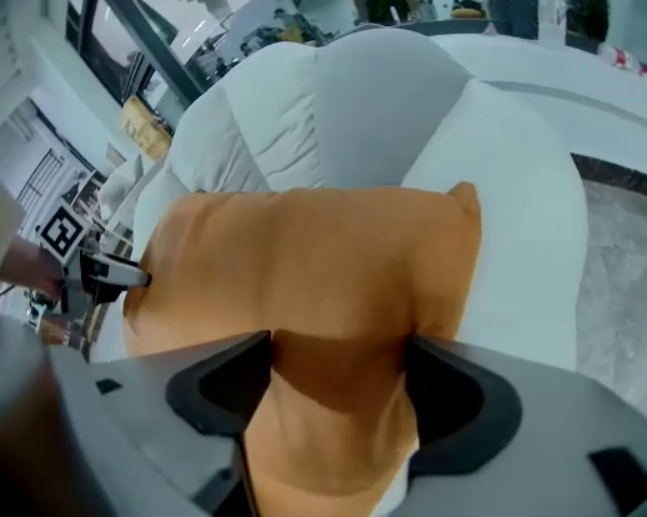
Find the real distance, not the image one, between the spot at (x=451, y=235) and the spot at (x=442, y=175). Tell me briefly.
Answer:
Roughly 0.087 metres in a straight line.
how much further is the spot at (x=191, y=181) than the spot at (x=442, y=175) from the cam
Tell me briefly.
Answer:
0.240 metres.
Along the viewing direction, how far away is the spot at (x=385, y=126)? Tell me briefly.
Answer:
Close to 0.203 metres.
In three-dimensional space, how far apart are the spot at (x=354, y=206) and the spot at (x=456, y=103)? Tell me briefly.
Answer:
About 0.184 metres apart.
From the camera, how far is the spot at (x=459, y=131)? Tell me briefly.
Answer:
0.138 metres.
Please tell me the depth of the spot at (x=456, y=103) as seen from the camera. Tell me briefly.
Answer:
Roughly 0.139 metres from the viewpoint.
What depth does the camera see the spot at (x=451, y=235) at? Tell me briefly.
Answer:
About 0.104 metres from the camera.
Looking at this photo, what's the depth of the spot at (x=354, y=206)? Tell me briefly.
Answer:
Its depth is about 0.127 metres.
